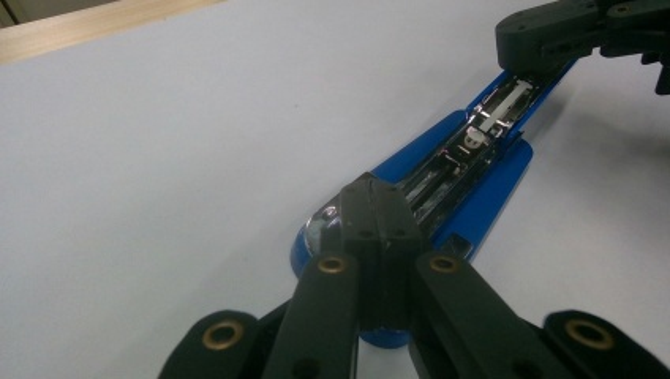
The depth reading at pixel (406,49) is 25.3 cm.
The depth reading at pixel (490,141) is 14.7 cm.
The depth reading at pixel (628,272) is 14.5 cm.
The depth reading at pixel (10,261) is 12.6 cm.
